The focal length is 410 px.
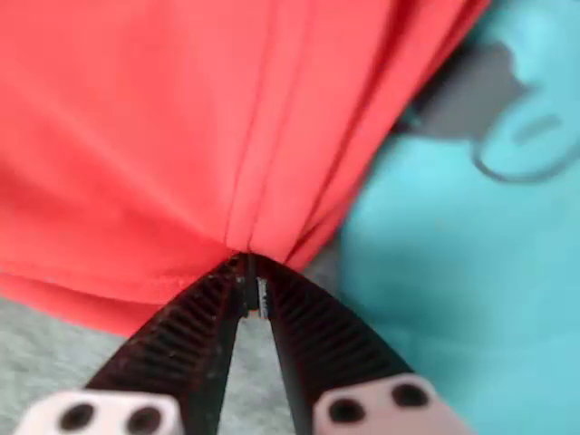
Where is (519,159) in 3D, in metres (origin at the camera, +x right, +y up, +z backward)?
(0.056, 0.013, -0.099)

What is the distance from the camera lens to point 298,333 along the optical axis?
3.81 inches

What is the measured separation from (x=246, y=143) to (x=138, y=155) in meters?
0.031

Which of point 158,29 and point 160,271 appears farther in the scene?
point 160,271

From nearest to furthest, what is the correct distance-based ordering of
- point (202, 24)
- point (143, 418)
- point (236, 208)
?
point (143, 418)
point (202, 24)
point (236, 208)

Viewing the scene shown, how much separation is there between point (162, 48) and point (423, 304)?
10.1 centimetres

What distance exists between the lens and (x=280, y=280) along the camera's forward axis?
0.376ft

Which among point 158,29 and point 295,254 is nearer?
point 158,29

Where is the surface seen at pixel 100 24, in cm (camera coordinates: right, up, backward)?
(-4.4, 4.5, -9.9)

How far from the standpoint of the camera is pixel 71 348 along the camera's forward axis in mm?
148

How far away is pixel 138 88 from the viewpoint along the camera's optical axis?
0.349ft

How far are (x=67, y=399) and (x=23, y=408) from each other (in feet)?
0.400

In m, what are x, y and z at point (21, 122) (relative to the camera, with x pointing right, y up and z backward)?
(-0.070, 0.024, -0.110)

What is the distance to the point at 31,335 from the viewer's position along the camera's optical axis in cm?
14.7

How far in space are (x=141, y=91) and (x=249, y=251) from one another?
54 mm

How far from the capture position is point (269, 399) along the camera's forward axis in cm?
15.3

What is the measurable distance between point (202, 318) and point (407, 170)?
0.063 metres

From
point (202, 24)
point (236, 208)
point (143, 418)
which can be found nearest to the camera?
point (143, 418)

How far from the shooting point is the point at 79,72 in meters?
0.105

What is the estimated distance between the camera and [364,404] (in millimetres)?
75

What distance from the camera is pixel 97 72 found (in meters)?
0.105

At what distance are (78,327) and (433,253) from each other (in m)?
0.119

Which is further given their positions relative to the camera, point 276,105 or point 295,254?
point 295,254
